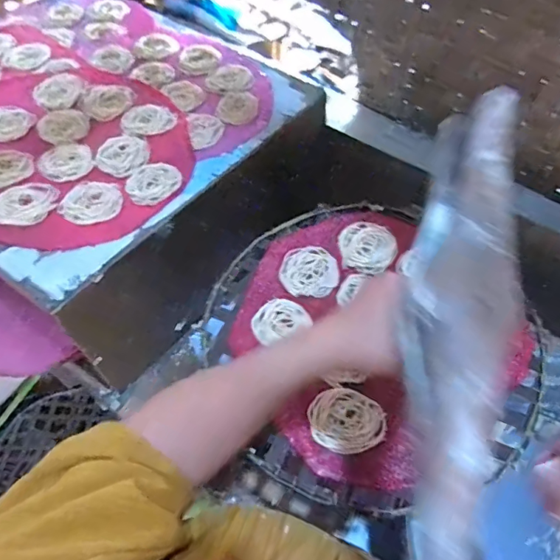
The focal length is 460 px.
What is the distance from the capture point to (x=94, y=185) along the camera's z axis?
637mm

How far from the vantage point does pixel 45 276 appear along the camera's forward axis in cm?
55.4

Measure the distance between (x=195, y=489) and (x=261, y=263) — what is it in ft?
0.995

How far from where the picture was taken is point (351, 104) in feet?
3.201

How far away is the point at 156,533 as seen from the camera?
26.9cm

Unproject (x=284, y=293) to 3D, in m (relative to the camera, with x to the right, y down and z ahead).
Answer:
(0.007, 0.018, 0.570)

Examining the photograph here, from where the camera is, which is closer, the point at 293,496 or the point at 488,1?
the point at 293,496

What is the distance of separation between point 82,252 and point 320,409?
1.107ft

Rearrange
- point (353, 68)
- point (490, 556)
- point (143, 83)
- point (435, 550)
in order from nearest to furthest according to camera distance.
point (435, 550) < point (490, 556) < point (143, 83) < point (353, 68)

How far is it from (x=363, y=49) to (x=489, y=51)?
253mm

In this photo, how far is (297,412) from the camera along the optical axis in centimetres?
47.4

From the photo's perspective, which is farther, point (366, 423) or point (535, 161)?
point (535, 161)

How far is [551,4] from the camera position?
641 mm

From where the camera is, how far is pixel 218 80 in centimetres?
78.1

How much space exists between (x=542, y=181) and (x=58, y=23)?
887mm

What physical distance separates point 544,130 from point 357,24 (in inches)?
15.42

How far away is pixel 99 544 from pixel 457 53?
0.842 meters

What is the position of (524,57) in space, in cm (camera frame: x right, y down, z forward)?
(37.3, -33.4, 71.1)

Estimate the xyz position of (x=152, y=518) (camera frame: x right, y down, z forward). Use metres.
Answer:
(-0.077, 0.144, 0.273)

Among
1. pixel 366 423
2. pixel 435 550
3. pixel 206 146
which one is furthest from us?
pixel 206 146

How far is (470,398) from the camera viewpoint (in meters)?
0.231

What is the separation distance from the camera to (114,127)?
70.4 centimetres
